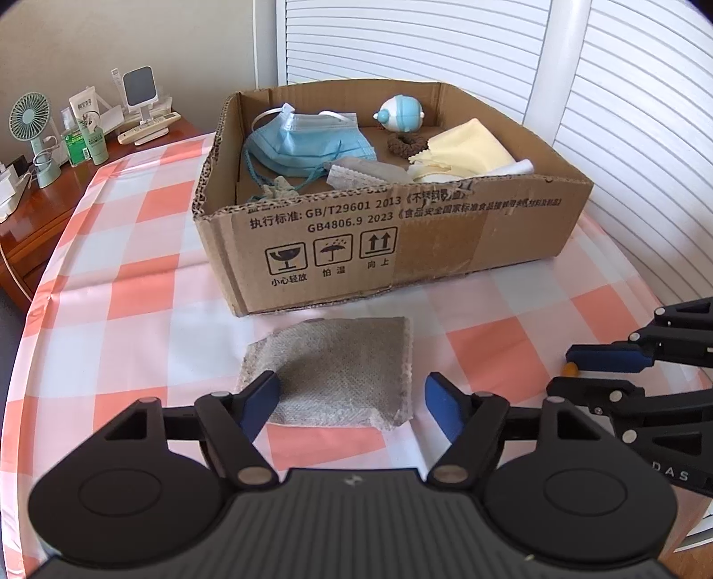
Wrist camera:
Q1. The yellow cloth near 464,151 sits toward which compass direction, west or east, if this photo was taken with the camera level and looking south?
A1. West

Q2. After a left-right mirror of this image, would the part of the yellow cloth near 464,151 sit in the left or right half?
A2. Left

